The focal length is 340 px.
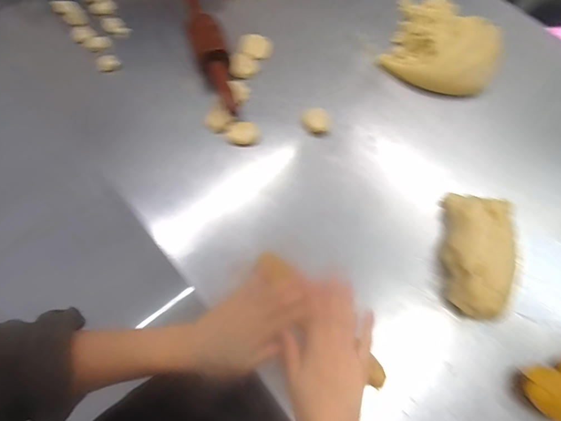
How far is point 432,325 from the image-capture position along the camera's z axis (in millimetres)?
447

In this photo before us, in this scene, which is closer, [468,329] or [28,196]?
[468,329]

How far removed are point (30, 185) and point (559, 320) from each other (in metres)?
1.679

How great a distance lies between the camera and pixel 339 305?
381 millimetres

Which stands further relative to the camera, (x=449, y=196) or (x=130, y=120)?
(x=130, y=120)

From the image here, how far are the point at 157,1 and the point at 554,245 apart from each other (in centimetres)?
81.3

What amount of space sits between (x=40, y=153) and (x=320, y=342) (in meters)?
1.503

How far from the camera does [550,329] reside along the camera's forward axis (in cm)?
39.7

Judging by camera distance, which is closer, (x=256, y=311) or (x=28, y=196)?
(x=256, y=311)

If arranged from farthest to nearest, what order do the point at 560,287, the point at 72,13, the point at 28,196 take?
the point at 28,196 > the point at 72,13 > the point at 560,287

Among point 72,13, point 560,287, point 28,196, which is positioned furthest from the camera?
point 28,196

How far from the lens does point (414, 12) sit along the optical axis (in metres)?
0.600

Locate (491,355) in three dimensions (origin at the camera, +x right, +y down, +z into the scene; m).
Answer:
(0.263, 0.181, 0.403)

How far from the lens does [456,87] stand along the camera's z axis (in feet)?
1.900

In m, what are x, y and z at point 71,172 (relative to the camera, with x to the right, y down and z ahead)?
(-0.853, -0.156, 1.466)

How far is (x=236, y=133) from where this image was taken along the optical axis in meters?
0.527

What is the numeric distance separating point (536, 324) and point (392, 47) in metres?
0.494

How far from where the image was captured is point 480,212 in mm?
430

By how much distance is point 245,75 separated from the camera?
1.912 ft

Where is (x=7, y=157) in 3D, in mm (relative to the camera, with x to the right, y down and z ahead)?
(-1023, -199, 1363)

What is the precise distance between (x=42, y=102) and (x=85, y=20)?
38.37 inches

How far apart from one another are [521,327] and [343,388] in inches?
9.76

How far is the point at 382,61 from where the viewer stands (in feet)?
1.915
